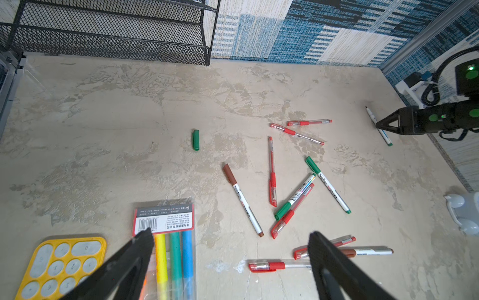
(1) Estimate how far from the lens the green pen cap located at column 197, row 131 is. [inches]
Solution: 14.0 in
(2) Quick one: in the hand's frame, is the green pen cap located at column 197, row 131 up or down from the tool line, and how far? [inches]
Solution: 1.9 in down
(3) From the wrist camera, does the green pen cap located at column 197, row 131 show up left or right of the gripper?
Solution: left
